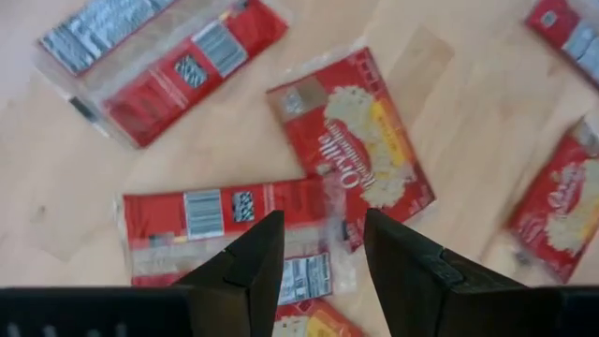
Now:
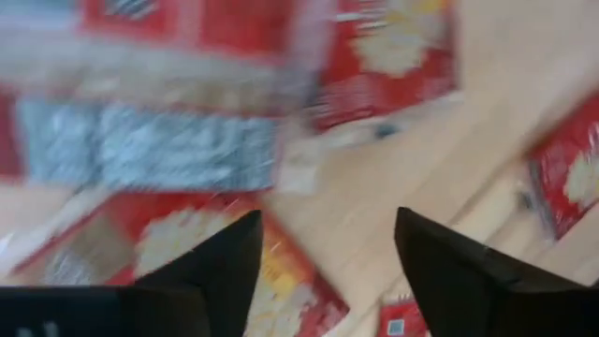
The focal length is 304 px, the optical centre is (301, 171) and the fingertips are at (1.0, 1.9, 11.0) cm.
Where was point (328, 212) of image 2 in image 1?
[370, 301]
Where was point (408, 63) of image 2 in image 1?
[397, 195]
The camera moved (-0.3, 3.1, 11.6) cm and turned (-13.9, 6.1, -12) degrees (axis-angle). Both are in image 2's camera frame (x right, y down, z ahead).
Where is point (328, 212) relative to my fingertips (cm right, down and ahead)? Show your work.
Same point in image 1: (370, 301)
Lens distortion: small, but the shift is too small to rely on once the turn is undone
Depth ~ 19.4 cm
Right of the camera = (x - centre x) * depth / focal length = (328 - 301) * 19.4 / 304 = 1.7 cm
Down from the camera = (y - centre y) * depth / focal length = (212 - 171) * 19.4 / 304 = 2.6 cm
From the fingertips = (right, down, depth) - fingertips = (1.7, 2.6, 19.4) - (1.0, 1.9, 11.0) = (0.7, 0.7, 8.4) cm
Would closing now pinch that exact spot? no
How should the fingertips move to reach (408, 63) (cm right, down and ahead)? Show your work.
Same point in image 1: (397, 195)
Lens distortion: small
With the camera's turn undone = (397, 195) rotated by (13.9, -6.1, 12) degrees = (364, 137)
Parallax in y = 137 - 63 = 74 px
Pixels from centre = 137 - 171 = -34 px
Depth = (focal length * move down - pixels from centre * move ahead) / parallax = (304 * 3.1 - (-34) * 11.6) / 74 = (942.4 - (-394.4)) / 74 = 1336.8 / 74 = 18.1 cm
Right of the camera = (x - centre x) * depth / focal length = (408 - 301) * 18.1 / 304 = 6.4 cm
Down from the camera = (y - centre y) * depth / focal length = (63 - 171) * 18.1 / 304 = -6.4 cm
From the fingertips = (right, down, depth) - fingertips = (6.4, -6.4, 18.1) - (1.0, 1.9, 11.0) = (5.4, -8.3, 7.1) cm
Would closing now pinch that exact spot? no
